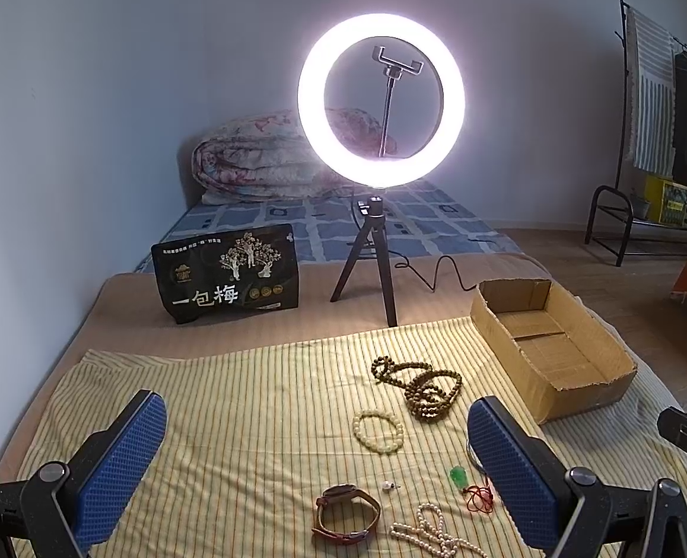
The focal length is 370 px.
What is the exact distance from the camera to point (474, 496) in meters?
0.304

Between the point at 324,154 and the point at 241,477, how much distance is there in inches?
15.76

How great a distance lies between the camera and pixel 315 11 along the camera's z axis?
1.409m

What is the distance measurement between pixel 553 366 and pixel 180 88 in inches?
54.72

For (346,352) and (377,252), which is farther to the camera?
(377,252)

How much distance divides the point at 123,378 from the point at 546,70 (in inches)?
90.85

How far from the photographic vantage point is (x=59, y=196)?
48.2 centimetres

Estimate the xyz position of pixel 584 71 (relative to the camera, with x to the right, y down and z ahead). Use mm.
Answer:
(1484, -1255, 1586)

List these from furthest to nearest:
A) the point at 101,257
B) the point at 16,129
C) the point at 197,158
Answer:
the point at 197,158
the point at 101,257
the point at 16,129

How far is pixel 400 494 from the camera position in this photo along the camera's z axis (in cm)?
31.1

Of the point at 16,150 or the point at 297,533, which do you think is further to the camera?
the point at 16,150

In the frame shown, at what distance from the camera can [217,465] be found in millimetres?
333

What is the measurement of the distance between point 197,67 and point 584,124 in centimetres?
216.4

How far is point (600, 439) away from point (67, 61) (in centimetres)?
102.7

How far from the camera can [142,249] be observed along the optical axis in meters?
0.859

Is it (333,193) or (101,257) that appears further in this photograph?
(333,193)

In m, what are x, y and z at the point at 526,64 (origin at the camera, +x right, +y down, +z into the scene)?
(1.036, -1.185, 1.584)

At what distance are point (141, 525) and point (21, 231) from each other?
1.454 feet

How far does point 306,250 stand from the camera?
0.877 meters

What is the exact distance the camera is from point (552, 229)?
81.20 inches

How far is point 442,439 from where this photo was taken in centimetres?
37.2

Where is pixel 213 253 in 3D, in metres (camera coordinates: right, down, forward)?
(-0.205, -0.042, 0.556)

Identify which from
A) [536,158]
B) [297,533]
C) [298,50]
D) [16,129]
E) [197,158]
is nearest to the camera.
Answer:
[297,533]
